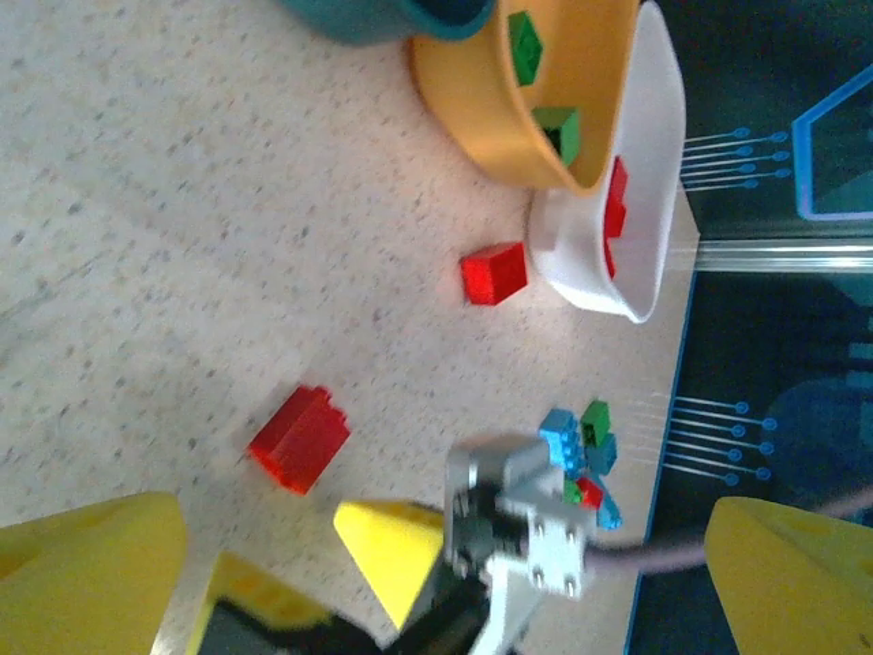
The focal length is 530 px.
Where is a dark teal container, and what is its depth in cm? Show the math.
Position in the image: (347, 21)
Edges: (306, 22), (484, 22)
Apparent span = 484 - 306 = 178 px
Actual span ≈ 7.9 cm
Distance = focal length * actual span / apparent span = 530 * 7.9 / 178 = 23.5 cm
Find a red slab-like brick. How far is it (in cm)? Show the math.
Position in the image: (298, 442)
Edges: (271, 475), (330, 407)
Apparent span = sqrt((330 - 271)^2 + (475 - 407)^2) = 90 px
Actual span ≈ 4.0 cm
Distance = focal length * actual span / apparent span = 530 * 4.0 / 90 = 23.6 cm
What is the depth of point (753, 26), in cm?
52.1
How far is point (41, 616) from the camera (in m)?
0.06
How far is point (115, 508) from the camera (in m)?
0.08
